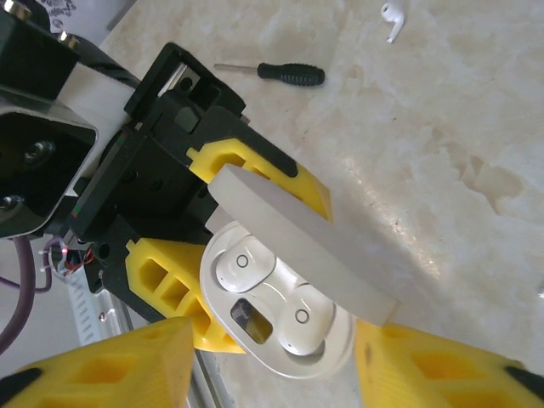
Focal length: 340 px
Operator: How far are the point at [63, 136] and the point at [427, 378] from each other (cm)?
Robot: Around 10.4 cm.
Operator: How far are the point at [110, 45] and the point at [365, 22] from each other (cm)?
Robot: Around 40.2 cm.
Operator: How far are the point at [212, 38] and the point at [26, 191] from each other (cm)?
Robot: Around 37.4 cm.
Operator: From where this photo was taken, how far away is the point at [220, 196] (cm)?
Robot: Somewhere near 9.1 cm.
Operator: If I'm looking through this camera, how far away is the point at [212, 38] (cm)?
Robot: The camera is 40.6 cm from the point at [212, 38].
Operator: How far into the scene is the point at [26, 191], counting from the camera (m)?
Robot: Maybe 0.091 m.
